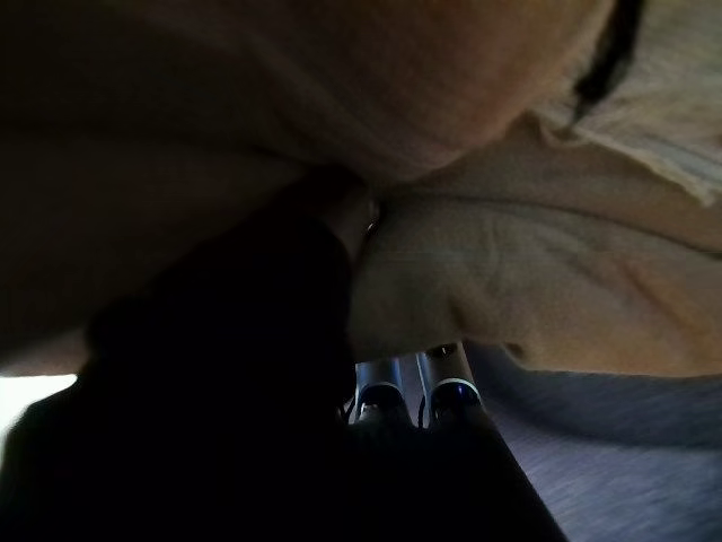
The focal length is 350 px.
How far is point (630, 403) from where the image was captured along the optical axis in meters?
0.286

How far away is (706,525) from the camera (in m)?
0.193

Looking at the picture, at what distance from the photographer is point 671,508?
0.210m

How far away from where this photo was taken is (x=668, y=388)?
25.2 cm

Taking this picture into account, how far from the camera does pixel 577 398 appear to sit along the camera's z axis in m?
0.345

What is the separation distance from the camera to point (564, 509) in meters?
0.249

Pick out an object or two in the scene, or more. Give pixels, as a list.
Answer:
- cushion [543,261]
